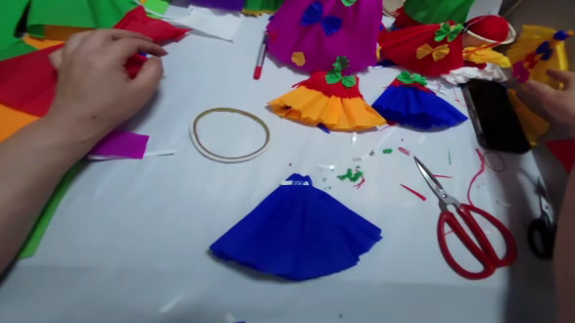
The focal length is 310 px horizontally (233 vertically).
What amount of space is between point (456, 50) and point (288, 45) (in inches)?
10.25

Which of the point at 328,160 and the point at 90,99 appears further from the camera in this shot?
the point at 328,160

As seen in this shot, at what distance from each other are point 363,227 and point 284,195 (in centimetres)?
9.1

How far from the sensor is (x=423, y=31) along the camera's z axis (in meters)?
0.364

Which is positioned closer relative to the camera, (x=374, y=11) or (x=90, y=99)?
(x=90, y=99)

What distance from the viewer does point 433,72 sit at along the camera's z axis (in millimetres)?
432

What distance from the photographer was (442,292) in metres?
0.336

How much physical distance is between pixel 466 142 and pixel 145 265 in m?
0.402

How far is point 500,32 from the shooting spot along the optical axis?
41.5 cm

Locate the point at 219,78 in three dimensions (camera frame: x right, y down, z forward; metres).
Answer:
(-0.088, -0.141, 0.391)

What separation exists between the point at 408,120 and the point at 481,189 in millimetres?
148

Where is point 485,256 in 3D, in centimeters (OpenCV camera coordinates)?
(21.6, 13.5, 35.1)

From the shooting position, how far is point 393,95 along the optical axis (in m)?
0.391

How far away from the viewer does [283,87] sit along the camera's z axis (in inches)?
15.78

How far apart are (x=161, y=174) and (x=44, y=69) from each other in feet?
0.599

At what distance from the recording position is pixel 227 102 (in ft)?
1.238

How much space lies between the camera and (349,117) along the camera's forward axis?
371 mm

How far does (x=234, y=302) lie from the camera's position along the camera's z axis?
1.041 feet

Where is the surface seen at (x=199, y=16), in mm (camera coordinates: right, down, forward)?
(-131, -274, 411)

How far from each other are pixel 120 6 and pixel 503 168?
590mm
